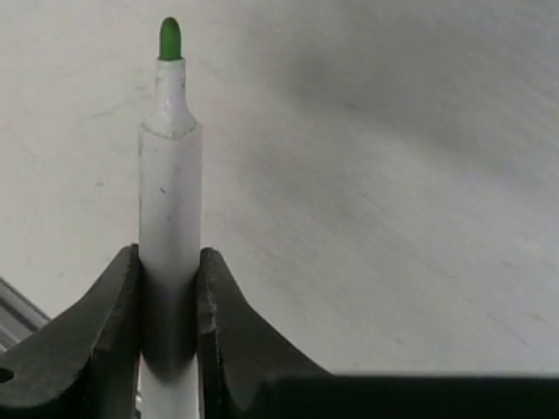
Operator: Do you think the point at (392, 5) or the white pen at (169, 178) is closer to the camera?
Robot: The white pen at (169, 178) is in front.
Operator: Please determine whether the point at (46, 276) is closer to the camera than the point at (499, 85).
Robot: No
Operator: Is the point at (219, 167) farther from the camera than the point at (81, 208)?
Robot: No
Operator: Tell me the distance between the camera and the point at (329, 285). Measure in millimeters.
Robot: 224 millimetres.
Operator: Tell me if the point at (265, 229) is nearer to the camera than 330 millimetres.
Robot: Yes
